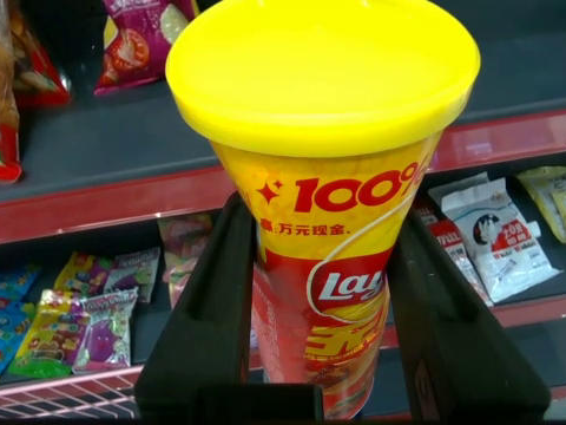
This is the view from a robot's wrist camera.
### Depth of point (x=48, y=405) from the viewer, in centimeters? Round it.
Maybe 75 cm.

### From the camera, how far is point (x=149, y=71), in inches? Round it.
Close to 18 in.

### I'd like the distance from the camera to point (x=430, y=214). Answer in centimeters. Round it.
Roughly 78 cm from the viewpoint.

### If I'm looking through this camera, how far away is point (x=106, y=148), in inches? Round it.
It's roughly 15 in from the lens.

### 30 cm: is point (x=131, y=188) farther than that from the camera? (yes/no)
Yes.

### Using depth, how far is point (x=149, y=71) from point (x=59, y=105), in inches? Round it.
They're about 5 in apart.

